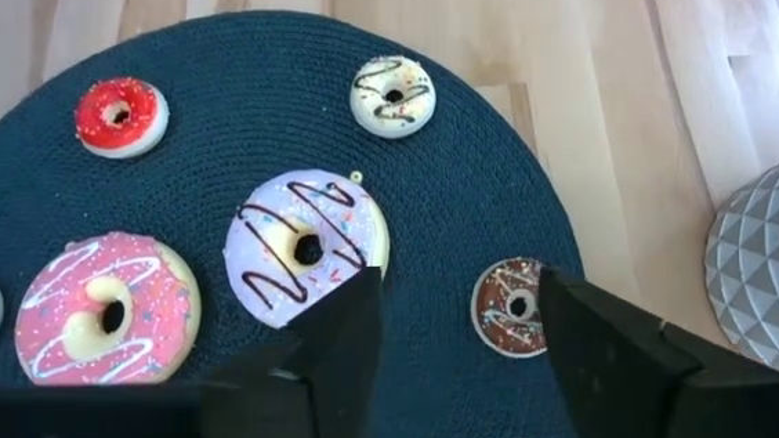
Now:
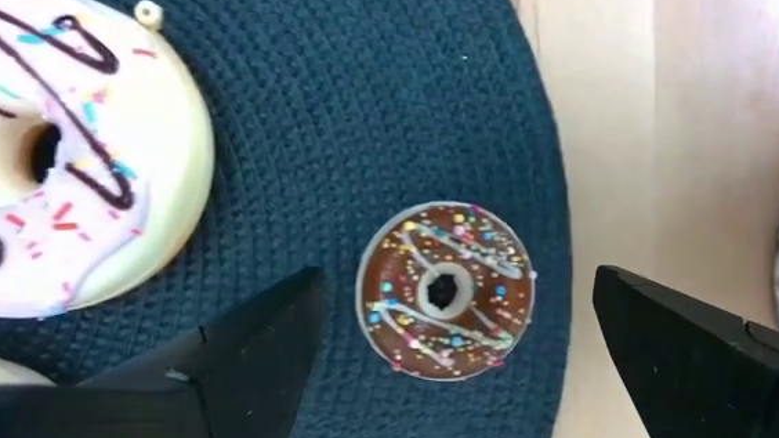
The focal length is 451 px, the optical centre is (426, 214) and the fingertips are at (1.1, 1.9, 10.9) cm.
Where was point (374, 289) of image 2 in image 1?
[484, 304]
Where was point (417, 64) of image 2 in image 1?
[487, 189]
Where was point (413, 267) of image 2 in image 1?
[503, 292]
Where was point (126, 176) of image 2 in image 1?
[362, 253]
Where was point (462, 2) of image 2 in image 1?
[507, 155]
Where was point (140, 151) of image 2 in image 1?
[367, 242]
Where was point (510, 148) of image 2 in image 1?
[543, 229]
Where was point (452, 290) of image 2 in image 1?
[523, 306]
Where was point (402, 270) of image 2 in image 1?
[498, 293]
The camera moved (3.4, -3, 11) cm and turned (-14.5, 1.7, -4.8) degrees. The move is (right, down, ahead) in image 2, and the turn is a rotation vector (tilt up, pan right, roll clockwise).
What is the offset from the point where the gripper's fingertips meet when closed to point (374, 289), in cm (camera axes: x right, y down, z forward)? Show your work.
Match in image 1: (484, 304)
Lens distortion: small
Corrected for the turn = (484, 304) rotated by (14.5, -1.7, 4.8) degrees = (467, 193)
Parallax in y = 193 - 289 = -96 px
Pixels from centre = 193 - 214 = -21 px
Depth = (focal length · move down - pixels from centre · move ahead) / parallax = (451 · (-3) - (-21) · 11) / (-96) = (-1353 - (-231)) / (-96) = -1122 / (-96) = 11.7 cm
Right of the camera = (x - centre x) · depth / focal length = (374 - 426) · 11.7 / 451 = -1.3 cm
Down from the camera = (y - centre y) · depth / focal length = (289 - 214) · 11.7 / 451 = 1.9 cm
Offset = (right, down, depth) - fingertips = (-1.3, 1.9, 11.7) - (1.1, 1.9, 10.9) = (-2.4, 0.0, 0.8) cm
Between the fingers? maybe
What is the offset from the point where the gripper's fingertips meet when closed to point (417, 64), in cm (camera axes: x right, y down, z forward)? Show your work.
Match in image 1: (487, 189)
Lens distortion: small
Corrected for the turn = (487, 189) rotated by (14.5, -1.7, 4.8) degrees = (483, 76)
Parallax in x = 483 - 417 = 66 px
Pixels from centre = 483 - 426 = 57 px
Depth = (focal length · move right - pixels from centre · move ahead) / parallax = (451 · 3.4 - 57 · 11) / 66 = (1533.4 - 627) / 66 = 906.4 / 66 = 13.7 cm
Right of the camera = (x - centre x) · depth / focal length = (417 - 426) · 13.7 / 451 = -0.3 cm
Down from the camera = (y - centre y) · depth / focal length = (64 - 214) · 13.7 / 451 = -4.6 cm
Offset = (right, down, depth) - fingertips = (-0.3, -4.6, 13.7) - (1.1, 1.9, 10.9) = (-1.4, -6.5, 2.8) cm
Between the fingers? no
